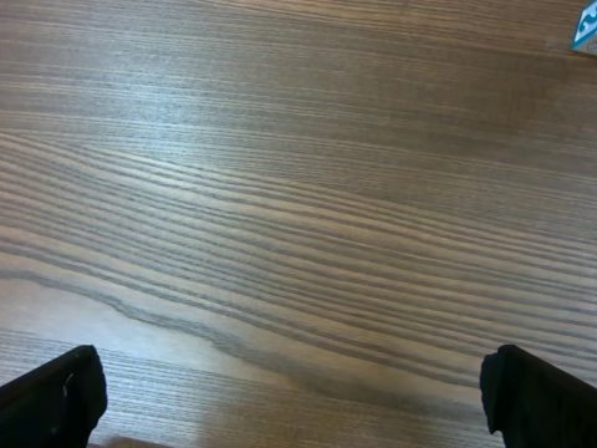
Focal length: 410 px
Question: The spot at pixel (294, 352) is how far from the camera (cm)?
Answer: About 29.8 cm from the camera.

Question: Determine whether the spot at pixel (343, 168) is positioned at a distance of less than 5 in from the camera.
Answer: No

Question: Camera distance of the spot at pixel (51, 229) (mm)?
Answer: The spot at pixel (51, 229) sits about 311 mm away.

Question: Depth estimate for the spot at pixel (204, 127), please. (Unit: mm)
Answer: The depth is 301 mm.

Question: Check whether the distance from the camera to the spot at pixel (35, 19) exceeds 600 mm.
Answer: No

